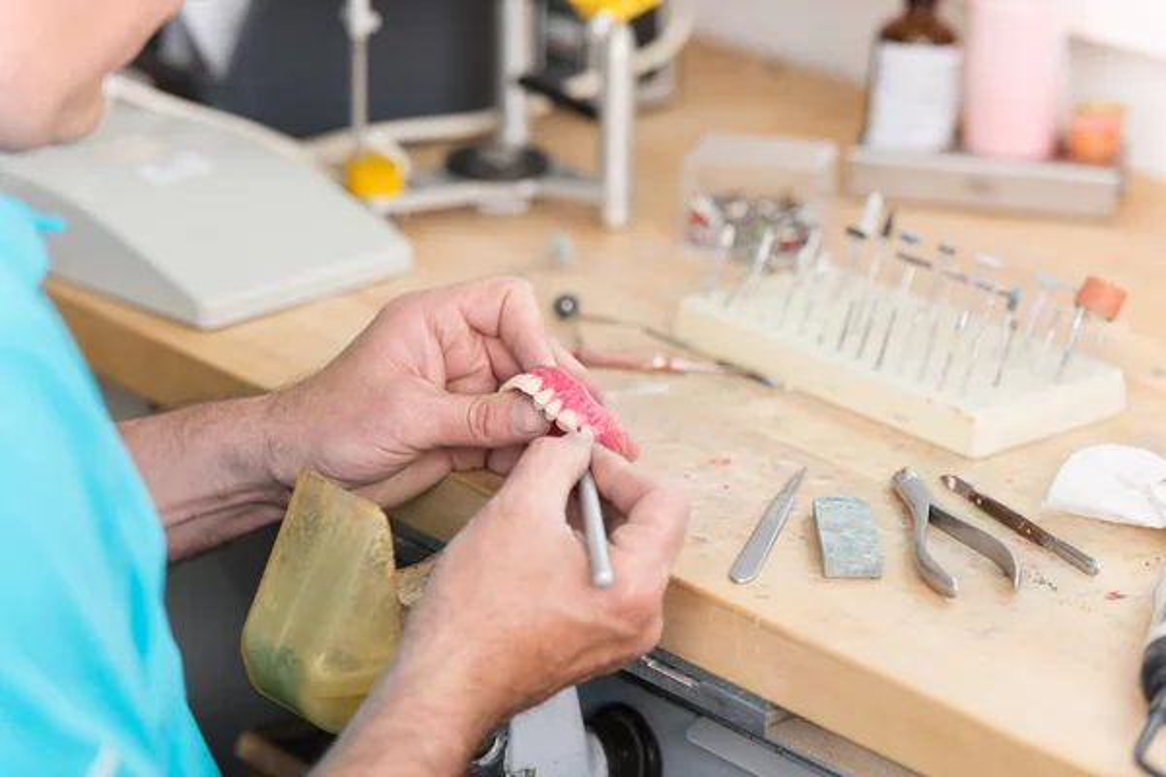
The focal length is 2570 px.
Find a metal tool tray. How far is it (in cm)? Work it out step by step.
Location: (986, 183)
Edge pixels: (844, 171), (1122, 193)
Apparent size = sqrt((1122 - 844)^2 + (193 - 171)^2) = 279 px
Actual size ≈ 17.6 cm
Depth = focal length * actual size / apparent size = 2570 * 17.6 / 279 = 162.1 cm
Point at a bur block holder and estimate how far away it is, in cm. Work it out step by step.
Location: (896, 375)
Edge pixels: (679, 309), (1122, 410)
Apparent size = sqrt((1122 - 679)^2 + (410 - 309)^2) = 454 px
Actual size ≈ 24.1 cm
Depth = focal length * actual size / apparent size = 2570 * 24.1 / 454 = 136.4 cm
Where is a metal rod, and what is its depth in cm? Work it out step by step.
Location: (615, 117)
Edge pixels: (607, 12), (618, 226)
Apparent size = sqrt((618 - 607)^2 + (226 - 12)^2) = 214 px
Actual size ≈ 13.3 cm
Depth = focal length * actual size / apparent size = 2570 * 13.3 / 214 = 159.7 cm
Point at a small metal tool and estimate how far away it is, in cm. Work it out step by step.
Location: (578, 315)
Edge pixels: (552, 305), (782, 381)
Apparent size = sqrt((782 - 552)^2 + (381 - 305)^2) = 242 px
Actual size ≈ 13.7 cm
Depth = focal length * actual size / apparent size = 2570 * 13.7 / 242 = 145.5 cm
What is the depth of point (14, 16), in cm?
110.4
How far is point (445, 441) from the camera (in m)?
1.288
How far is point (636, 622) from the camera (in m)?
1.167
